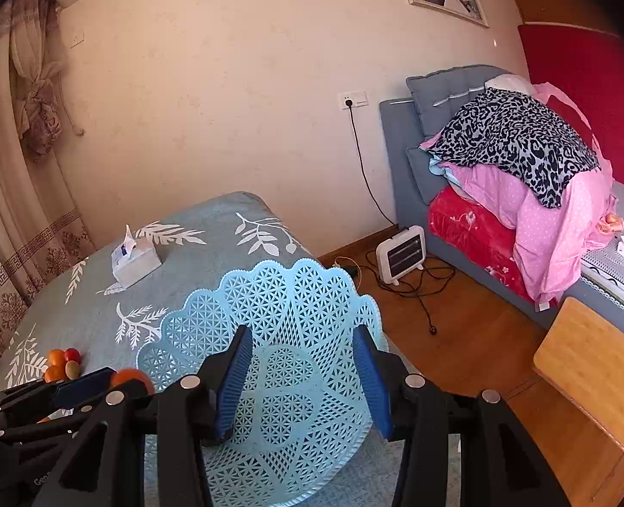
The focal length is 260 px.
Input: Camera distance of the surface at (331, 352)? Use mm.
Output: Approximately 199 mm.
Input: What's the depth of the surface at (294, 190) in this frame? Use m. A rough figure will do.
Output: Roughly 1.37 m.
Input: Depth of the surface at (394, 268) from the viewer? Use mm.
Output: Looks like 1313 mm.
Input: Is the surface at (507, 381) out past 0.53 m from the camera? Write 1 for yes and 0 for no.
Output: 1
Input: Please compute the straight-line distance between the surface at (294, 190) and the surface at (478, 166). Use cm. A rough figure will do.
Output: About 93 cm apart.
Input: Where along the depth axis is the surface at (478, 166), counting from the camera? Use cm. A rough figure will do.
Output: Depth: 97 cm.
